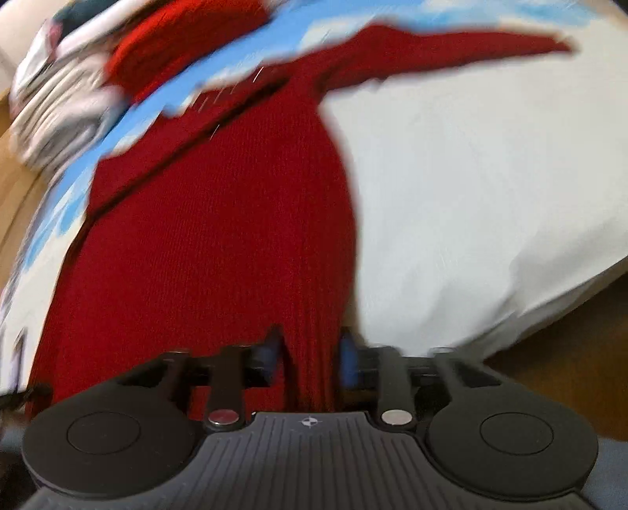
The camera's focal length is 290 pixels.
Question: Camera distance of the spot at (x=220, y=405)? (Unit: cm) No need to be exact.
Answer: 6

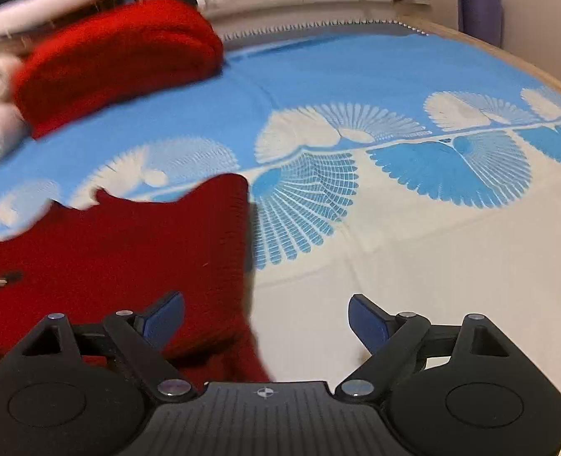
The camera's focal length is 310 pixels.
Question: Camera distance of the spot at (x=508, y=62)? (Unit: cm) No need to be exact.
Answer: 60

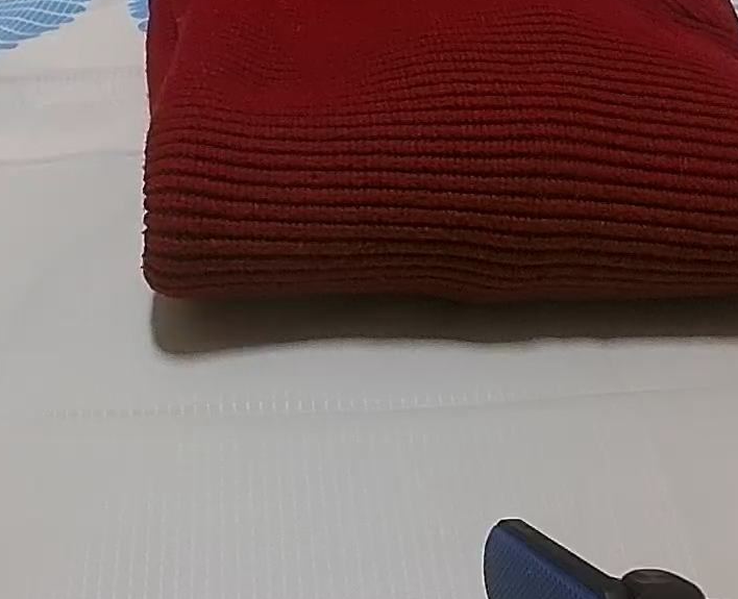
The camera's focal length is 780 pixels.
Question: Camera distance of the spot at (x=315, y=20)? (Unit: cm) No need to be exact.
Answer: 28

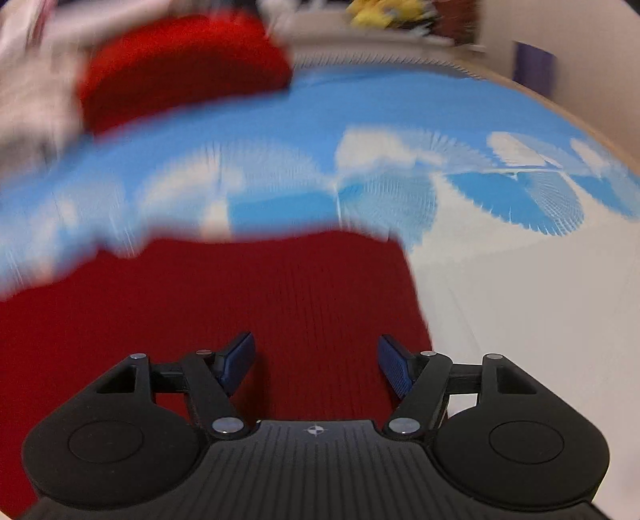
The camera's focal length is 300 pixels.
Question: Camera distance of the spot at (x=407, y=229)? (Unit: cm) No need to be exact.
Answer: 28

